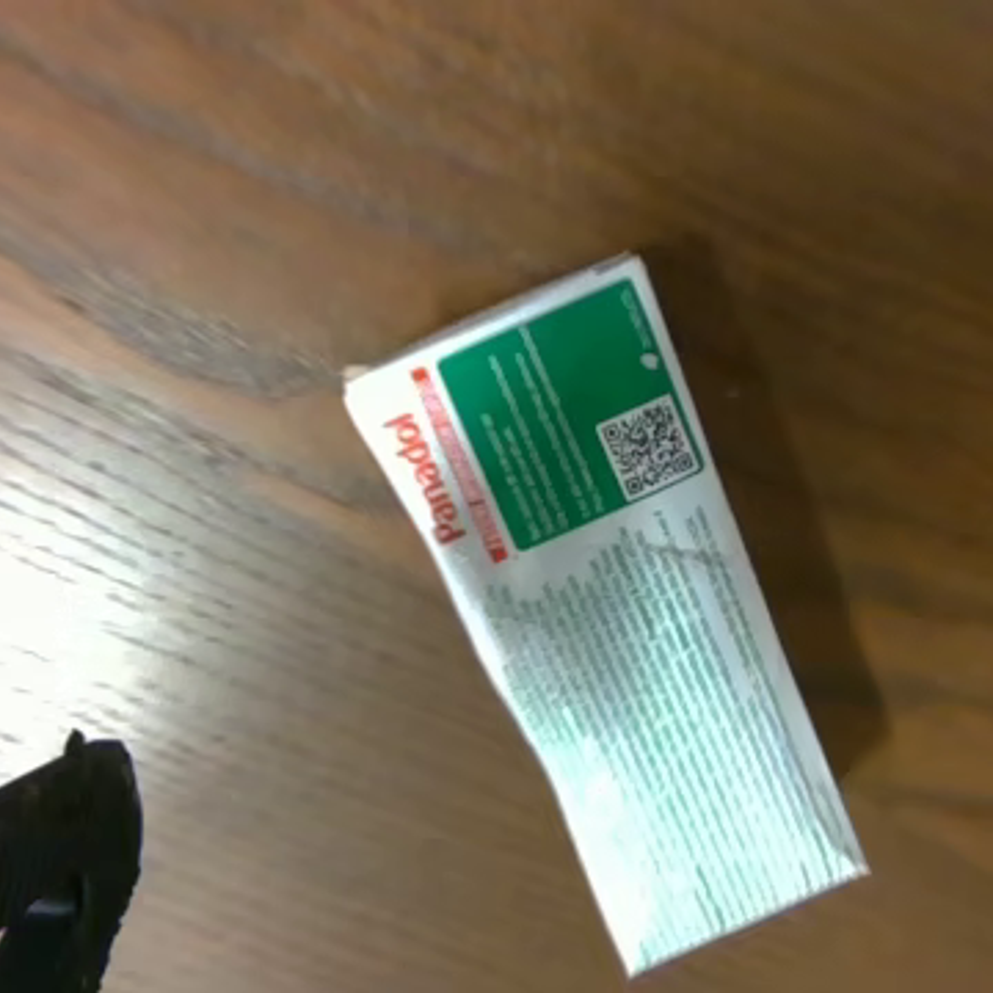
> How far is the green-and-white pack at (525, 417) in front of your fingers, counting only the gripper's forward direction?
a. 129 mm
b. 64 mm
b. 64 mm
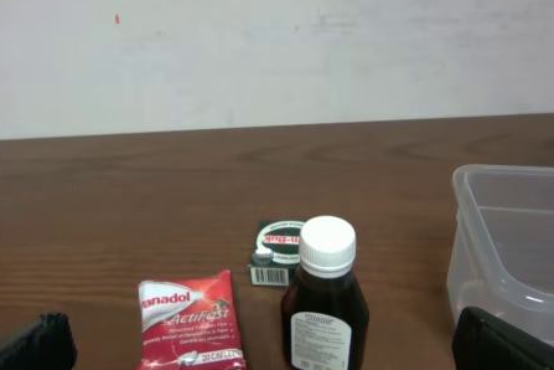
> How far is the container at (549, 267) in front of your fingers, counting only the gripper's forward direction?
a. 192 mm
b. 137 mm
a. 192 mm
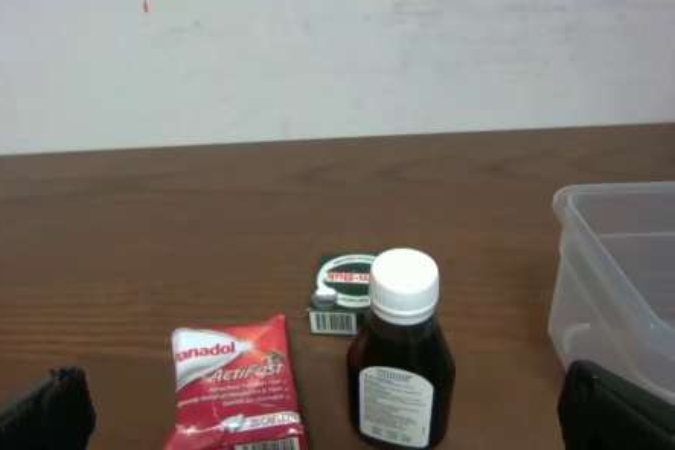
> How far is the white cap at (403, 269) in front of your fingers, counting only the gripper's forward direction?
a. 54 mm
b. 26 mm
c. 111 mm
c. 111 mm
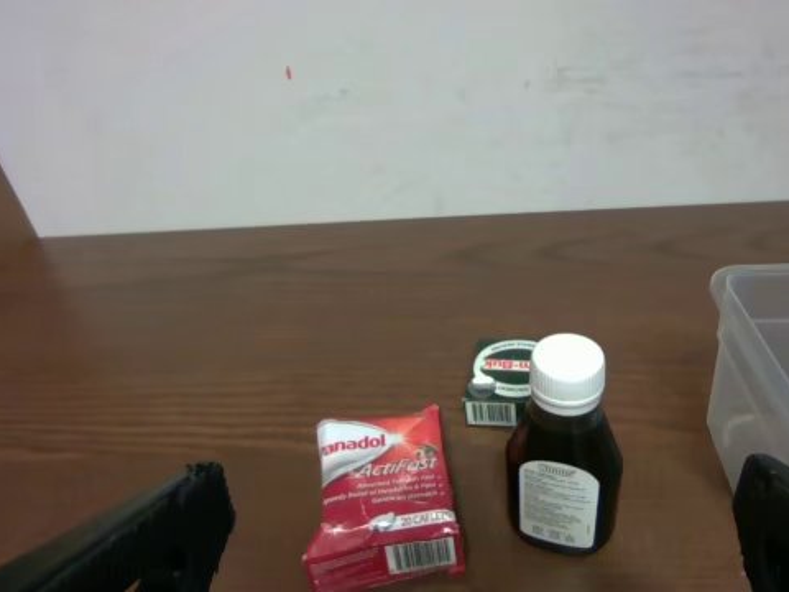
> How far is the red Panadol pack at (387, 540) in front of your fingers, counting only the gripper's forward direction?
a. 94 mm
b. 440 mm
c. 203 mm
a. 94 mm
